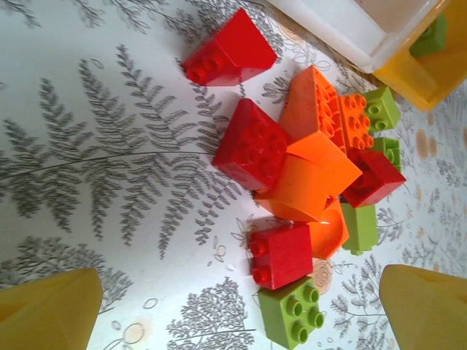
What planar nudge makes the fingers point straight at the green square brick @ <295, 313>?
[A] left 1.3 inches, then down 2.8 inches
[B] left 1.3 inches, then up 2.8 inches
[C] right 1.3 inches, then up 2.8 inches
[D] right 1.3 inches, then down 2.8 inches
[D]
Fingertips to the red square brick @ <281, 255>: how far?
[A] 5.6 inches
[B] 1.7 inches
[C] 3.1 inches
[C]
How far past the fingertips, in the pointing direction, is the green square brick @ <295, 313>?
[A] 1.7 inches
[B] 1.2 inches
[A]
